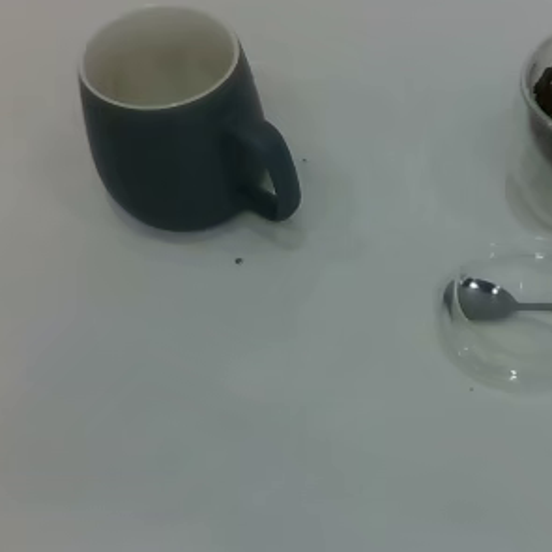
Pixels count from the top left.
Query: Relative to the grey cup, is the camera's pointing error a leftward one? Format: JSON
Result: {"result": "no"}
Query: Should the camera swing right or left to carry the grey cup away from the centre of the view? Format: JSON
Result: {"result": "right"}
